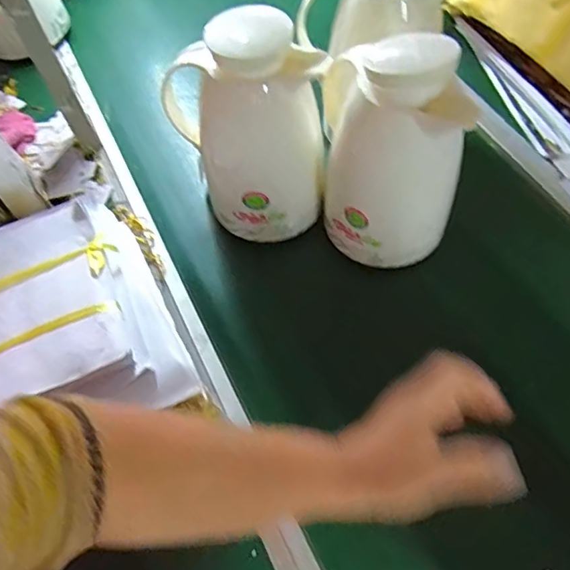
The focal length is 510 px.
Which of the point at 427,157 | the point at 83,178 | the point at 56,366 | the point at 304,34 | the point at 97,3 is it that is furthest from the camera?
the point at 97,3

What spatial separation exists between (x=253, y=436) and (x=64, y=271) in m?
0.327

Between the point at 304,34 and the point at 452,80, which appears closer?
the point at 452,80

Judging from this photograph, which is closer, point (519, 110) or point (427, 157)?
point (427, 157)

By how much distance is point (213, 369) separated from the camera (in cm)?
61.5

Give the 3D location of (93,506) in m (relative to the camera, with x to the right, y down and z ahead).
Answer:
(-0.119, 0.138, 0.317)

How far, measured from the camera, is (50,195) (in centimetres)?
75.4

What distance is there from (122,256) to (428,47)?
0.397 metres

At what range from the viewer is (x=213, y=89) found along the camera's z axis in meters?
0.552

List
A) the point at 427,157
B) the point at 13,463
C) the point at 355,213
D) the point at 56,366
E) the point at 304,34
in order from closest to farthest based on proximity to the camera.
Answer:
the point at 13,463
the point at 56,366
the point at 427,157
the point at 355,213
the point at 304,34

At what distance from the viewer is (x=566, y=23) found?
2.270ft

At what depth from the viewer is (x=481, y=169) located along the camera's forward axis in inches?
25.03

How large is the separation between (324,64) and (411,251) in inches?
9.89

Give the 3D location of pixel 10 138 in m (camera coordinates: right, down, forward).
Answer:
(-0.427, -0.227, 0.797)

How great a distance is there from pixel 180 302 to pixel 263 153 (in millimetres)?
217

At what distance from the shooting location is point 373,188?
58.6 centimetres

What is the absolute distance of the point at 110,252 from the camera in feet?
1.932

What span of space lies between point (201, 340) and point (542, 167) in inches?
21.45

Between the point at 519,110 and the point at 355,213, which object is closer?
the point at 355,213

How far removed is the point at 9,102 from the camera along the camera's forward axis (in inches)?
34.03

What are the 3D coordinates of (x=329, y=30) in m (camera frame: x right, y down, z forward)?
(0.060, -0.345, 0.699)

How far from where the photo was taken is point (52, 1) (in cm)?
91.8

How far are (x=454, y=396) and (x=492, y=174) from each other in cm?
36.9
